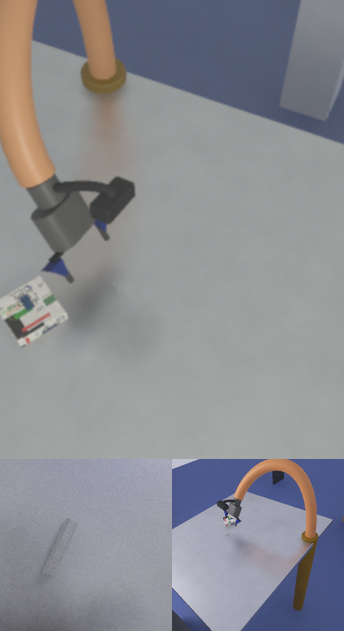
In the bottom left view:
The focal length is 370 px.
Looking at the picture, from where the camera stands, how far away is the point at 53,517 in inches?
7.79

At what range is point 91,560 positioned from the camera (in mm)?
201

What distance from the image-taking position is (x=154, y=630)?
8.10 inches

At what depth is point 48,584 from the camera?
0.196m

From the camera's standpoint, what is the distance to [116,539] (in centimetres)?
20.4

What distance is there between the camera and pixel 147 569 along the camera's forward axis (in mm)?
206

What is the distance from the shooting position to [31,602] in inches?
7.66
